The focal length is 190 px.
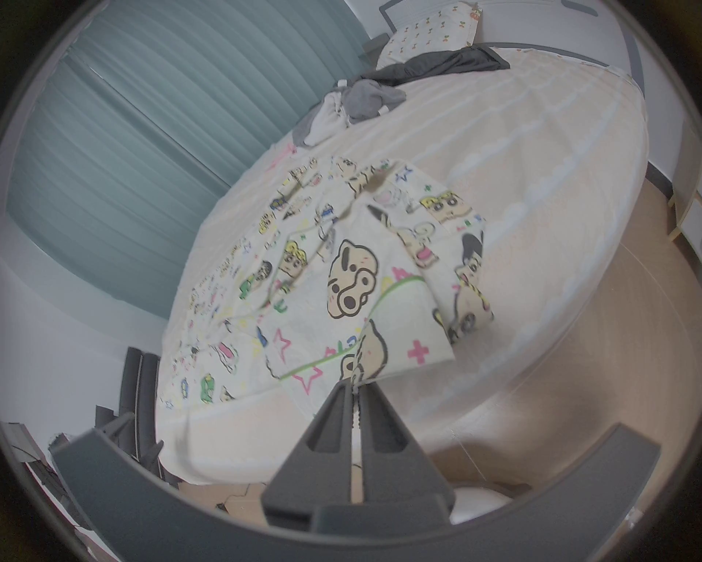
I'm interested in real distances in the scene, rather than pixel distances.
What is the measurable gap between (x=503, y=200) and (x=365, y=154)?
23.6 cm

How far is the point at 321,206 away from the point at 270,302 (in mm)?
139

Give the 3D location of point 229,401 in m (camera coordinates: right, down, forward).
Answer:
(-0.150, 0.149, 0.184)

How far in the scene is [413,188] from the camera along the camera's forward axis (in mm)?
180

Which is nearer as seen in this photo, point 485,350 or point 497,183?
point 485,350

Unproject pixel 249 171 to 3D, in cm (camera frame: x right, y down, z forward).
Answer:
(-62.3, -67.4, 97.7)

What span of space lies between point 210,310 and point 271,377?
0.912 ft

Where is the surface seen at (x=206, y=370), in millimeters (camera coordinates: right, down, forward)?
(-215, 132, 223)

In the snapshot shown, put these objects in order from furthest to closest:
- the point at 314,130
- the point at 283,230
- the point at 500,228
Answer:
1. the point at 314,130
2. the point at 283,230
3. the point at 500,228

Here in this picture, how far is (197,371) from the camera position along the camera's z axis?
0.23 metres

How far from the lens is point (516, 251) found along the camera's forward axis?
0.11 m

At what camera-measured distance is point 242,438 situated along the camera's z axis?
157 mm

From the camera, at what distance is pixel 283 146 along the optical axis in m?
0.75

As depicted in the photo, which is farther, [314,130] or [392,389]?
[314,130]

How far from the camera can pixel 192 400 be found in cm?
22.5

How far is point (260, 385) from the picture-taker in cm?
16.5

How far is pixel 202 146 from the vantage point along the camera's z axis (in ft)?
3.13

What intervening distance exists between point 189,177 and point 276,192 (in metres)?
1.41

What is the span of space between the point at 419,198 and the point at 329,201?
11.4 centimetres

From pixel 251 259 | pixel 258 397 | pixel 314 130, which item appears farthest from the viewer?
pixel 314 130

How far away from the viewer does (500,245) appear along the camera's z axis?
11.8 centimetres

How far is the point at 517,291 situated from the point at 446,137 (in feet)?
0.76

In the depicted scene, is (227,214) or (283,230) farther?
(227,214)
